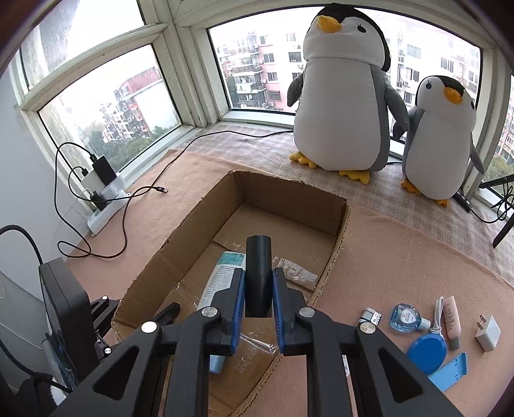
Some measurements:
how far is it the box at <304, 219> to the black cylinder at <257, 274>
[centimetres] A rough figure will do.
16 centimeters.

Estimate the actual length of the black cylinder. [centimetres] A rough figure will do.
5 centimeters.

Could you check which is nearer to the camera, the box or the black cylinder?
The black cylinder.

